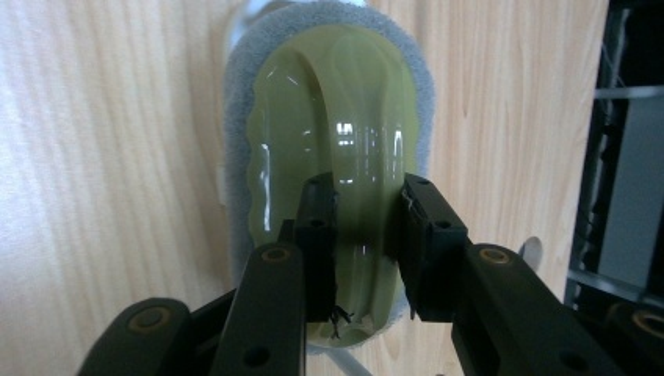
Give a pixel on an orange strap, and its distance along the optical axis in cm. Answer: I don't see an orange strap.
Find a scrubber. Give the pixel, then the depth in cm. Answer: (337, 102), 9cm
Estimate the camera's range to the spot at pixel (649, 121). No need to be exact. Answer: 119cm
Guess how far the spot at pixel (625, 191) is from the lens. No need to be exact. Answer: 128cm
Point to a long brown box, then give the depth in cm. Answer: I'd need a view that shows the long brown box, and this one doesn't.
